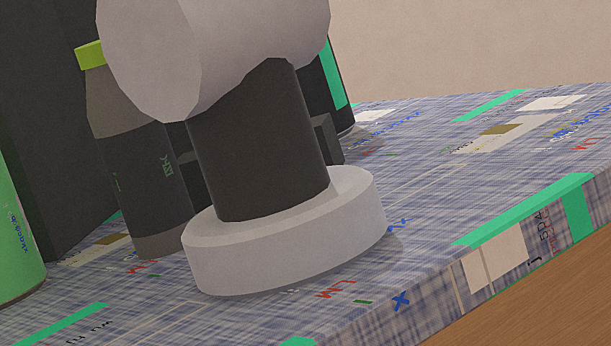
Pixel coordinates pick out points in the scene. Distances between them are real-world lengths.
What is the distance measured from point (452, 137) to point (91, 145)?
0.272 m

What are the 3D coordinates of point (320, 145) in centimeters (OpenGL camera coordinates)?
(1.0, 1.8, -80.9)

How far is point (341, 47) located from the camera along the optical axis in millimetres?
3585

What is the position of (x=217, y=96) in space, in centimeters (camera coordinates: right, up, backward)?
(-4.3, 3.8, -60.2)

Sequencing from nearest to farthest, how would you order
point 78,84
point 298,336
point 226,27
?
point 298,336 < point 226,27 < point 78,84

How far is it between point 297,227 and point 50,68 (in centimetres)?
34.4

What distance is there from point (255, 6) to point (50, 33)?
333 millimetres

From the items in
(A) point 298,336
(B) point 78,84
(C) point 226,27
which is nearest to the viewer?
(A) point 298,336

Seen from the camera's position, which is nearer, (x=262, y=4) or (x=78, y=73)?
(x=262, y=4)

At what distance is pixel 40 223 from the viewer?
2.691 feet

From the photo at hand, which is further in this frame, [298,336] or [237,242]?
[237,242]

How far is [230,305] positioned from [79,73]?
1.191 ft

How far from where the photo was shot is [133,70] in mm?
619

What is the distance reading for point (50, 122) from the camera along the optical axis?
2.816ft

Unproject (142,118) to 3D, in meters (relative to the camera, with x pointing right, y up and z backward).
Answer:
(-0.099, 0.033, -0.738)

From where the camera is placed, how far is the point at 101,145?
29.32 inches

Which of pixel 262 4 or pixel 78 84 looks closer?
pixel 262 4

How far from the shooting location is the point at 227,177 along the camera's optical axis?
621 mm

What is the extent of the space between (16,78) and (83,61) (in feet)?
0.372

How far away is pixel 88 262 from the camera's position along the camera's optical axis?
0.800m

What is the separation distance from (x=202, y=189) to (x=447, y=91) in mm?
2696

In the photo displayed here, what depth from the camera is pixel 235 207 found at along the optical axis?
2.049ft

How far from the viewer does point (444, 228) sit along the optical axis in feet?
2.054
